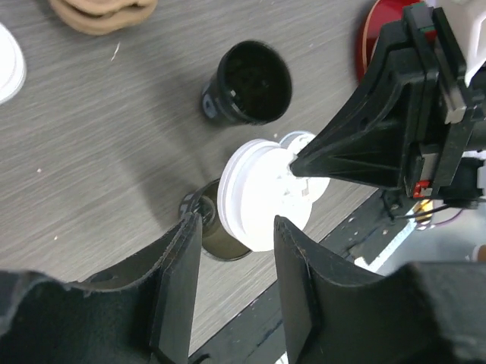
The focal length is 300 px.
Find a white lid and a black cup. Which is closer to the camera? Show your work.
White lid: at (12, 64), depth: about 27.8 cm
Black cup: at (248, 91), depth: about 39.1 cm
Comparison: 27.8 < 39.1
Answer: white lid
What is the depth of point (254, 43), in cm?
31.6
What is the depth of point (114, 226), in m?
0.343
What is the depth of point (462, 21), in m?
0.132
